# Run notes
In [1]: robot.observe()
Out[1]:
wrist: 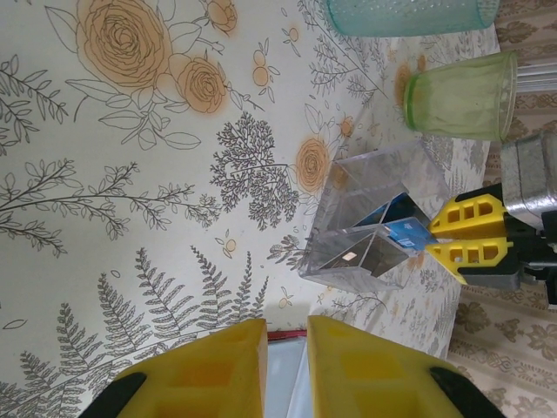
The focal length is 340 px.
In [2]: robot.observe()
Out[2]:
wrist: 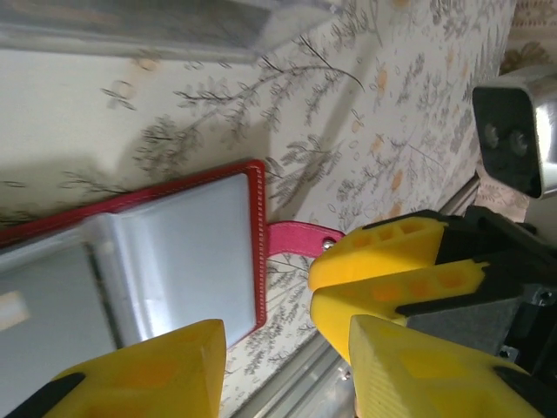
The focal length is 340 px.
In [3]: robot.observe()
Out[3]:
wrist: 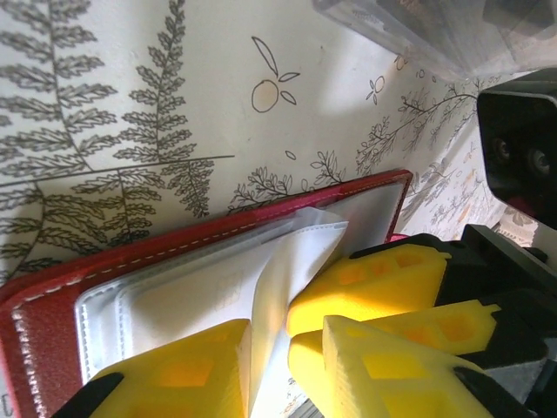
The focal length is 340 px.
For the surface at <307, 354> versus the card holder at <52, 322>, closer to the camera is the card holder at <52, 322>.
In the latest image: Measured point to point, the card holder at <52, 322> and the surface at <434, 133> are 174 mm apart.
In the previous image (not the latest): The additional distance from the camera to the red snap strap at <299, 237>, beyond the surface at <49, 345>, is 84 mm.
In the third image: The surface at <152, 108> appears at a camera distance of 63 mm.
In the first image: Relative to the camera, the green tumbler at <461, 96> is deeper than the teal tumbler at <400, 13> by 113 mm.
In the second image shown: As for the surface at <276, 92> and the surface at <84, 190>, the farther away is the surface at <276, 92>.
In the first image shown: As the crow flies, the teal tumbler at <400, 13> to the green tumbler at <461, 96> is 149 mm.
